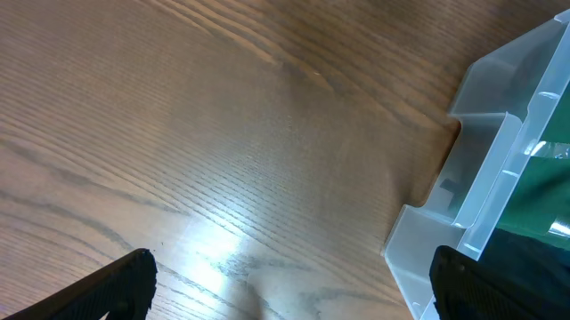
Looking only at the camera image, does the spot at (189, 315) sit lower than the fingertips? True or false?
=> True.
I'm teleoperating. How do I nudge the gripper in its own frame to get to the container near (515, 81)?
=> Right by 0.189 metres / up by 0.027 metres / forward by 0.171 metres.
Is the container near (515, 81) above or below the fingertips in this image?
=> Above.
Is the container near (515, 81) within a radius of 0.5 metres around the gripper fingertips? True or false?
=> True.
